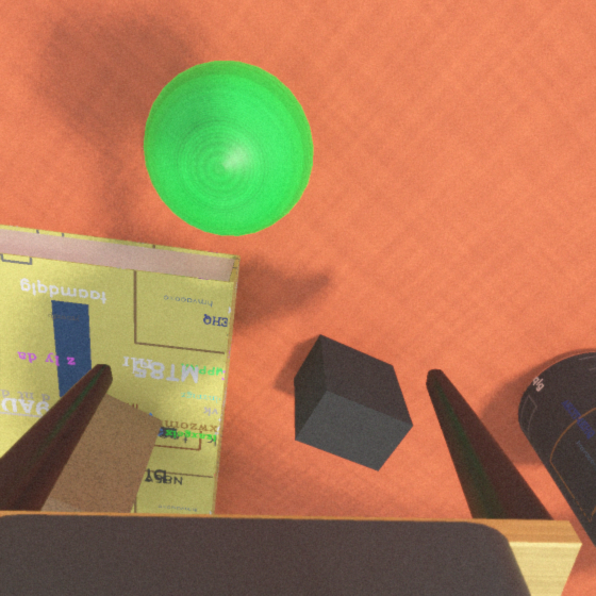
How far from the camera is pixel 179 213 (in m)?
0.185

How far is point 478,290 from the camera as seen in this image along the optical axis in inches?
10.26

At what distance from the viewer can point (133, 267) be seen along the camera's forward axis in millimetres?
223

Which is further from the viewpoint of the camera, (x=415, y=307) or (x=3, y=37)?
(x=415, y=307)

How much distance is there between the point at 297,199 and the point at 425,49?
0.294ft

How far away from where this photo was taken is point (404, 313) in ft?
0.873

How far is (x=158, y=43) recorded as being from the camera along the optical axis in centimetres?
20.7

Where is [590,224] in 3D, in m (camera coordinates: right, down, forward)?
(0.148, -0.037, 0.245)

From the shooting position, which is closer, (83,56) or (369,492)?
(83,56)

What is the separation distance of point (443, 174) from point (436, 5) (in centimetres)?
7.1

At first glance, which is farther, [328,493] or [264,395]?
[328,493]

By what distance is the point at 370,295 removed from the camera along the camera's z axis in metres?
0.261

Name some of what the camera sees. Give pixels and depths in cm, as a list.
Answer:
- book (129, 330): 22.9 cm
- box (106, 461): 21.3 cm
- ball (228, 148): 16.2 cm
- block (349, 404): 22.8 cm

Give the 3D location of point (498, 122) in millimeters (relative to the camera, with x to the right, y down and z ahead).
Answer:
(92, -81, 223)

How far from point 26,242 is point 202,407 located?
0.384 feet

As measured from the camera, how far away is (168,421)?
0.830ft

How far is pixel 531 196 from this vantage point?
23.8 cm

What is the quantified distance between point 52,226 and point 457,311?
0.216 metres
